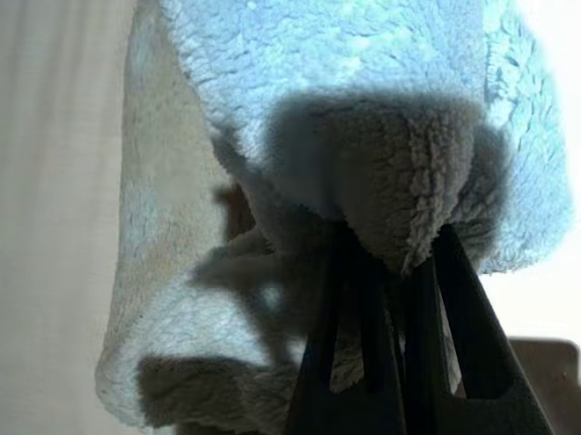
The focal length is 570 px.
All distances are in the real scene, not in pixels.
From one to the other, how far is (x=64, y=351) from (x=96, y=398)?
0.02m

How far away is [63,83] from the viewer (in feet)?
0.61

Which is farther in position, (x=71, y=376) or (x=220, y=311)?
(x=71, y=376)

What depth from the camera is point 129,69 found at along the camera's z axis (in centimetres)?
17.0

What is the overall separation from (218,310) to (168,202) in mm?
46

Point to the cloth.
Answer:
(341, 37)

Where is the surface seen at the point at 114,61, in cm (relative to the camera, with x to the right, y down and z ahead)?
(-5.3, -4.7, 18.1)

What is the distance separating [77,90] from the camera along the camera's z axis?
0.18m

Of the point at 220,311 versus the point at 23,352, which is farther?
the point at 23,352

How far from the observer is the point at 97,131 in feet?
0.60

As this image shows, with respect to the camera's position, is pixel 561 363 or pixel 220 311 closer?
pixel 220 311

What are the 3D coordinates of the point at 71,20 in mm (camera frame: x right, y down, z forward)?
(-66, -60, 183)

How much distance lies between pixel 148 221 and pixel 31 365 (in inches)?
2.75

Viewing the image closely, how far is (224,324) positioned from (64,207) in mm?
82

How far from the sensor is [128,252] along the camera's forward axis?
0.17m

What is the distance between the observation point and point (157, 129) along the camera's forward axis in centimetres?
16.6

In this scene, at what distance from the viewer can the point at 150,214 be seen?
0.545 ft

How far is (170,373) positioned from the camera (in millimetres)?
139
